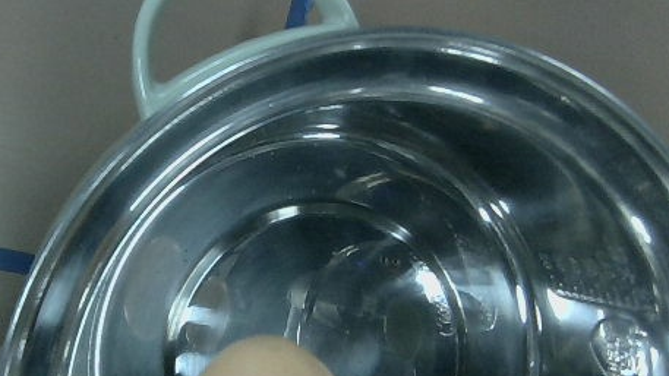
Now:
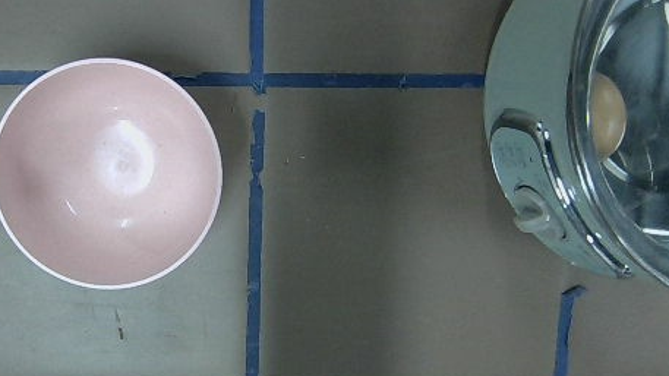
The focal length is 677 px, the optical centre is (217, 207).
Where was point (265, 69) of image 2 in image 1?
out of view
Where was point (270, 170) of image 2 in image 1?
out of view
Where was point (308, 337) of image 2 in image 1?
out of view
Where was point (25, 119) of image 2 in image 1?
out of view
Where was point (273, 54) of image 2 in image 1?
out of view
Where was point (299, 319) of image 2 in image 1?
out of view
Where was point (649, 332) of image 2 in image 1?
out of view
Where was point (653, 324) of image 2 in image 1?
out of view
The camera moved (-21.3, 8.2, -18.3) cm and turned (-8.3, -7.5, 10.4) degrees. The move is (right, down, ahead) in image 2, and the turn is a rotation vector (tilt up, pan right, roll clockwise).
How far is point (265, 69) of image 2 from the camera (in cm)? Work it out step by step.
Match in image 1: out of view, so can't triangulate
Depth ≈ 49.1 cm
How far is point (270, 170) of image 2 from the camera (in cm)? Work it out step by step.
Match in image 1: out of view, so can't triangulate
Depth ≈ 50.3 cm
